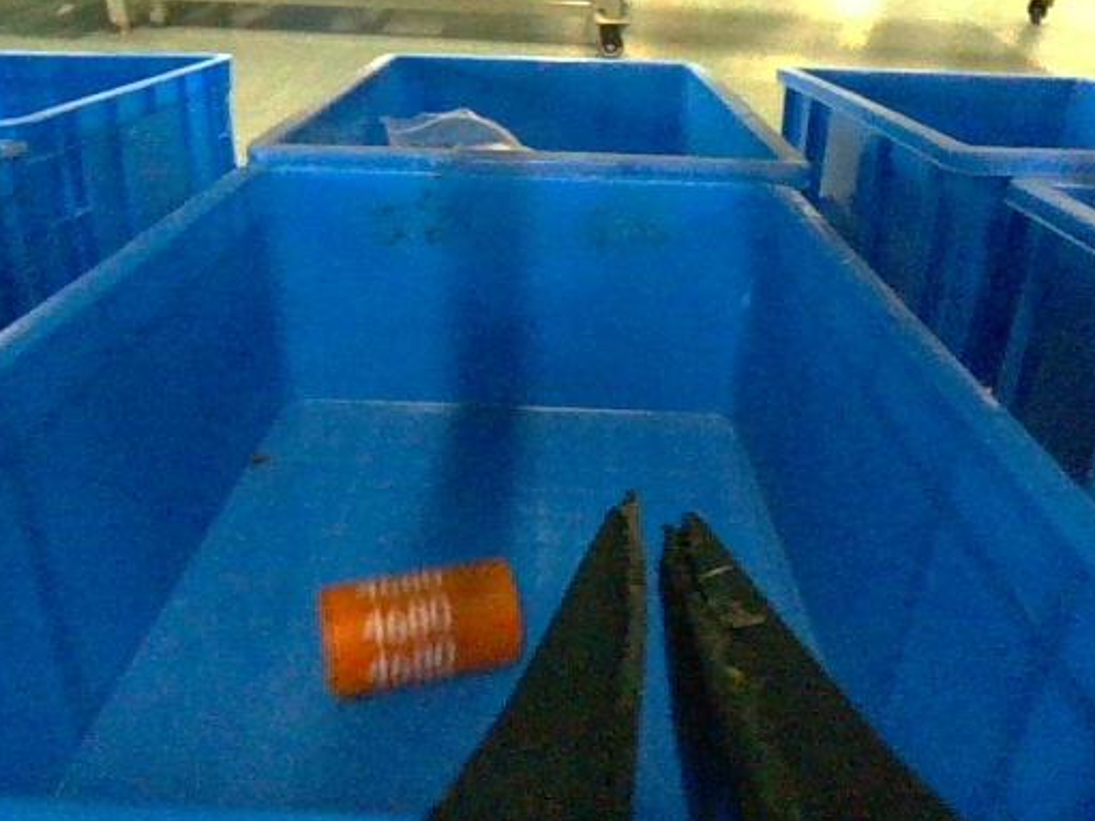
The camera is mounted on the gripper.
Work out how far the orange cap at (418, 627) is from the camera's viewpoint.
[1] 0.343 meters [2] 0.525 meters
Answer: [1] 0.343 meters
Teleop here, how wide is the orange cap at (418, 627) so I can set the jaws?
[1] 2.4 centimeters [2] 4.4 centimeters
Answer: [2] 4.4 centimeters
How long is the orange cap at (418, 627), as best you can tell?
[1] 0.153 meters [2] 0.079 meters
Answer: [2] 0.079 meters
